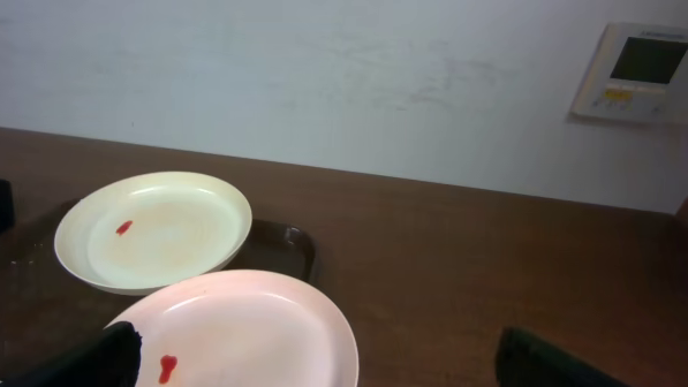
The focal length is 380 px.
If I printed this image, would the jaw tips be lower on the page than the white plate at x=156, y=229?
yes
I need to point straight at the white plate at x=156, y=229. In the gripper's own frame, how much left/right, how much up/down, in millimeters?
176 left and 121 down
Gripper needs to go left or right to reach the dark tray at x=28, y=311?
left
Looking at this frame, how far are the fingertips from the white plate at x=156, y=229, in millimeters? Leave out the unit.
356
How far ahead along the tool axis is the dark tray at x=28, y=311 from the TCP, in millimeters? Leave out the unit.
168
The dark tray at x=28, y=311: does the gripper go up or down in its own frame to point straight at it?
down
